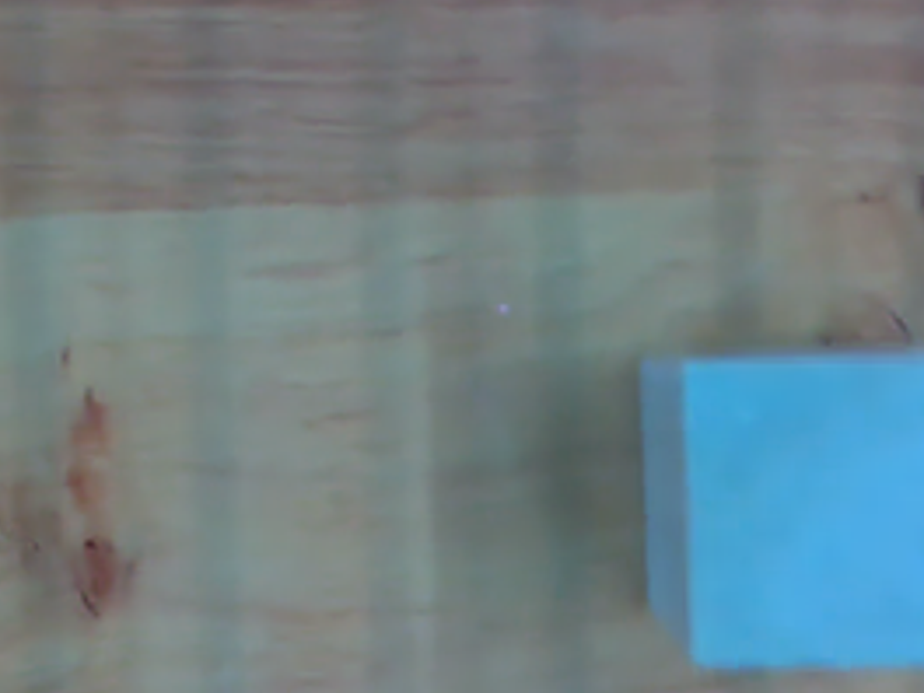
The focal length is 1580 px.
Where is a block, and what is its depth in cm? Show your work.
Location: (824, 554)
Edge pixels: (821, 354), (829, 665)
Size in the image = √((829 - 821)² + (665 - 354)²) = 311 px
Physical size ≈ 5.9 cm
Depth = focal length × physical size / size in the image = 1580 × 5.9 / 311 = 30.0 cm
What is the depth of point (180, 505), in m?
0.364
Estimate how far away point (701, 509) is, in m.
0.299
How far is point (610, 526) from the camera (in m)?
0.362
